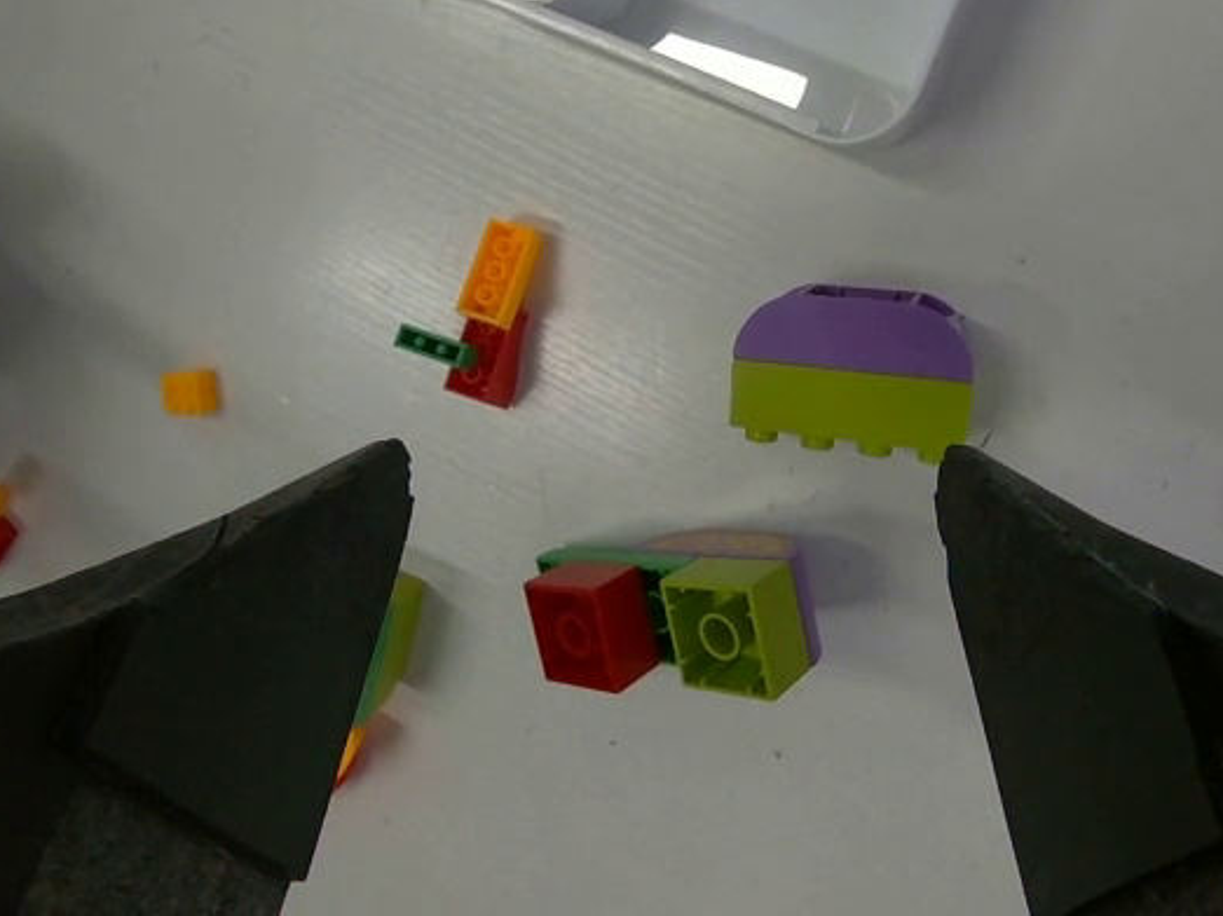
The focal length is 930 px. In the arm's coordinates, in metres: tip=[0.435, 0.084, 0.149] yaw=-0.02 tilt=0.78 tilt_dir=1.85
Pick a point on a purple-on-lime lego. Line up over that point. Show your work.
Purple-on-lime lego: pixel (853, 357)
Where the gripper would land: (795, 368)
Error right in the picture ≈ 0.016 m
Error up in the picture ≈ 0.003 m
Picture right, in the arm's axes = (cos(yaw), sin(yaw)) = (cos(-0.02), sin(-0.02)) = (1.000, -0.020)
Picture up, in the arm's axes = (-sin(yaw), cos(yaw)) = (0.020, 1.000)
Move = error right × picture right + error up × picture up = 0.016 × (1.000, -0.020) + 0.003 × (0.020, 1.000) = (0.016, 0.003) m
Goal = tip + move = (0.435, 0.084) + (0.016, 0.003) = (0.451, 0.087) m
Distance to move = √(0.016² + 0.003²) = 0.016 m
Lined up to begin with (within 0.02 m)? 0.016 < 0.02, so yes
